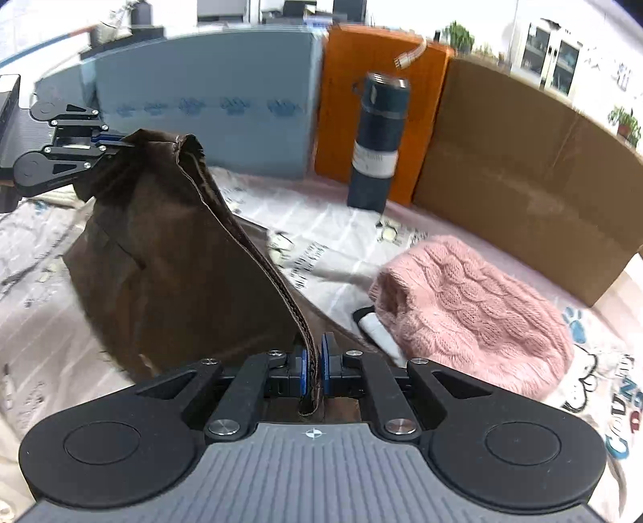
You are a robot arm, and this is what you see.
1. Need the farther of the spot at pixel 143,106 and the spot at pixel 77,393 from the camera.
The spot at pixel 143,106.
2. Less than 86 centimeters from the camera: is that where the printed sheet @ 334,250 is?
Yes.
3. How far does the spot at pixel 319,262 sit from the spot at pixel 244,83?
32.0 centimeters.
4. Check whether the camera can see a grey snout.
No.
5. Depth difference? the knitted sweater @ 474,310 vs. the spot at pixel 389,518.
21.4 centimeters.
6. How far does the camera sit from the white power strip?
I don't see any white power strip in this image.
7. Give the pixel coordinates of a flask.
378,145
